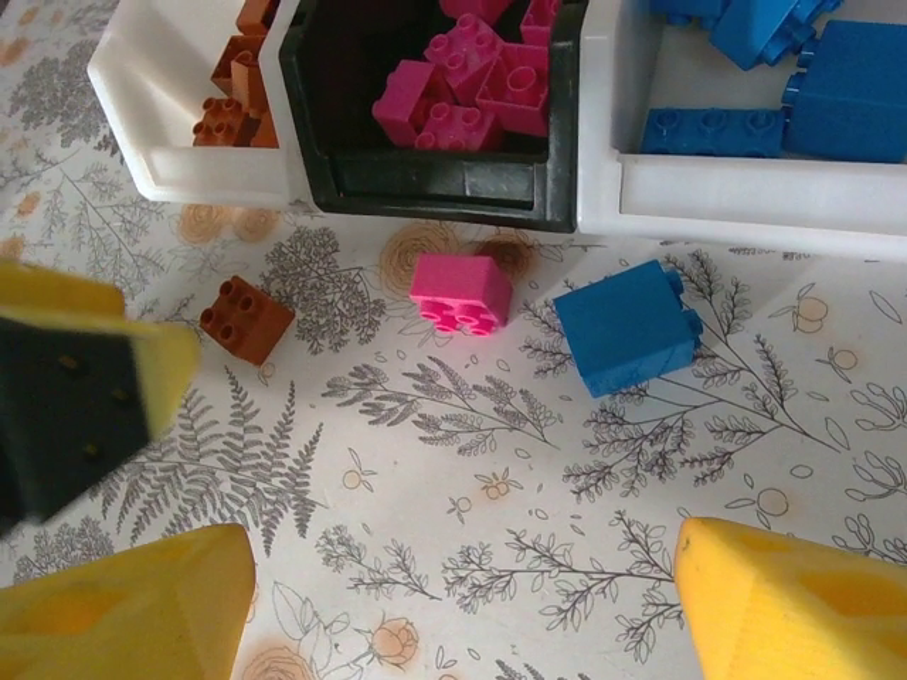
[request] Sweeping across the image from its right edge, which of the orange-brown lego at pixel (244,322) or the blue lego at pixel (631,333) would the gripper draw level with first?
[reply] the blue lego
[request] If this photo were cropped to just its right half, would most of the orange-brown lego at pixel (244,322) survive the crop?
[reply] no
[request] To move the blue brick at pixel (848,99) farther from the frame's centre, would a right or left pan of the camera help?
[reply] left
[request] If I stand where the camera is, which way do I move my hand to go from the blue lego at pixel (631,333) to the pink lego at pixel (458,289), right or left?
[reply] left
